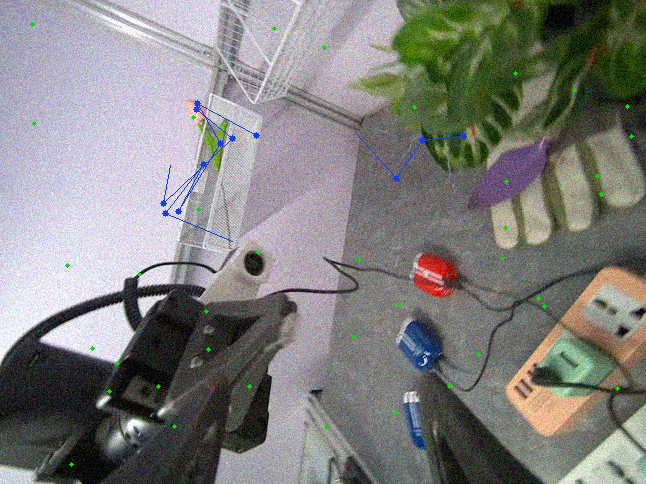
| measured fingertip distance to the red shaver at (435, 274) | 36 centimeters |
